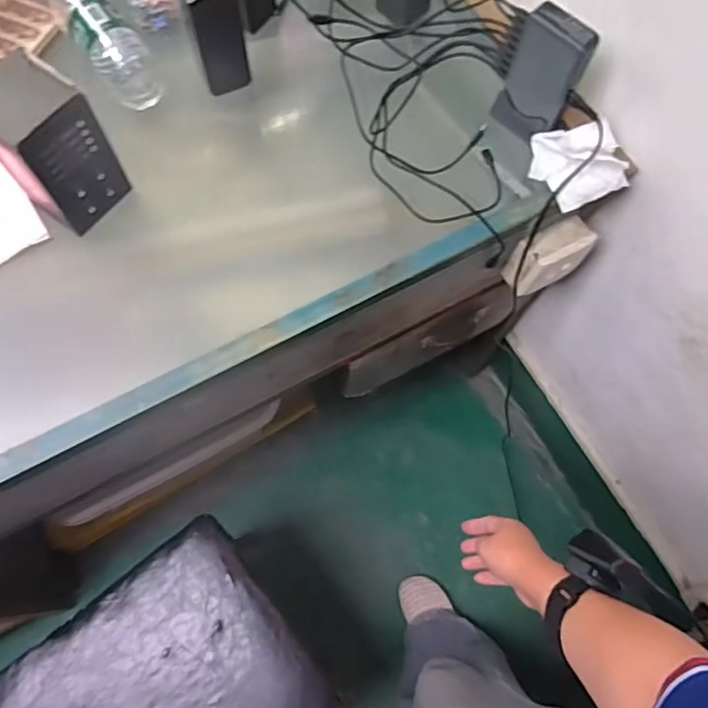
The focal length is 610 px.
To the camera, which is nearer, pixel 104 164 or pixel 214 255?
pixel 104 164

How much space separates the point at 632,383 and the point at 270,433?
0.687 metres

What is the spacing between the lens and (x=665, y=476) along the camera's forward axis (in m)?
0.953

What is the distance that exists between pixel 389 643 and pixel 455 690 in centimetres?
51.0

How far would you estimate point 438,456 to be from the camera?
1327mm

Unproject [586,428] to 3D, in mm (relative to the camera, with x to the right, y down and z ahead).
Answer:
(412, 133, 1083)

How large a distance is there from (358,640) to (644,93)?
1.037 metres

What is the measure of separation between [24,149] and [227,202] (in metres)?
0.293

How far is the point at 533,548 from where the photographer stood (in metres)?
0.582

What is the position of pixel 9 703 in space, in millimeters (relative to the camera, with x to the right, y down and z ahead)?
(-463, 469, 794)

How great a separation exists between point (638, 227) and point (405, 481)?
720 mm

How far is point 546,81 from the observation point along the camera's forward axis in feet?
2.138

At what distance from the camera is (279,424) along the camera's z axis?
124.6cm

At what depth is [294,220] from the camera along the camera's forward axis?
83.3cm

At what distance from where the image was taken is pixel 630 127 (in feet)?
2.297

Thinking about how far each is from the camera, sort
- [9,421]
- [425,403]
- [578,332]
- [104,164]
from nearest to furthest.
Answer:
1. [104,164]
2. [9,421]
3. [578,332]
4. [425,403]

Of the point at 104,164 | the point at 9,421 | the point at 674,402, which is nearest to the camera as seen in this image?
the point at 104,164

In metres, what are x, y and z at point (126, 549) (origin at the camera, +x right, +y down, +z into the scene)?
(-0.474, 0.408, 1.243)

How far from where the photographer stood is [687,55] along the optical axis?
0.599 meters

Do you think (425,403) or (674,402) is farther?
(425,403)

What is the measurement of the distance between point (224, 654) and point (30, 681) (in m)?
0.259

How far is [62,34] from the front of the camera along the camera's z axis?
738mm

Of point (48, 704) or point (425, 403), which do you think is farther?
point (425, 403)
